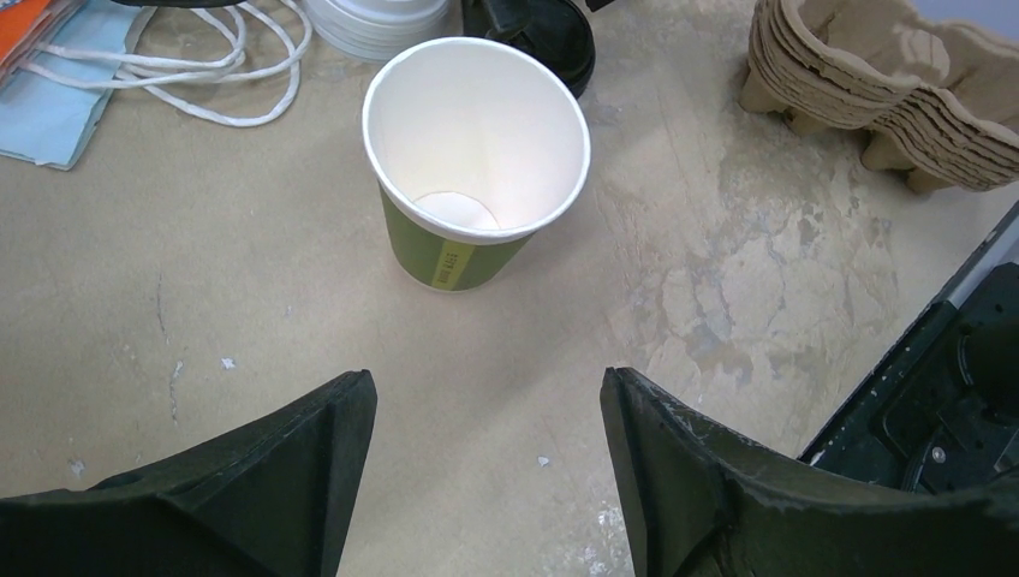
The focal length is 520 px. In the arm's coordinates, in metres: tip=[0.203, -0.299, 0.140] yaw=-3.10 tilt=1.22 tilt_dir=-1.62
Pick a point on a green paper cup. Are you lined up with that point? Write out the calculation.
Green paper cup: at (472, 119)
Spot straight below the gripper: (444, 431)
Offset right in the image ≈ -0.002 m
Offset up in the image ≈ 0.132 m
Image right, in the arm's axes = (cos(yaw), sin(yaw)) = (cos(-3.10), sin(-3.10)) = (-0.999, -0.042)
Image up, in the arm's axes = (-sin(yaw), cos(yaw)) = (0.042, -0.999)
Move = offset right × image right + offset up × image up = -0.002 × (-0.999, -0.042) + 0.132 × (0.042, -0.999) = (0.008, -0.132) m
Target = tip + move = (0.203, -0.299) + (0.008, -0.132) = (0.211, -0.431) m
Length of the move = √(0.008² + (-0.132)²) = 0.132 m
Lined up (within 0.02 m)? 0.132 ≥ 0.02, so no
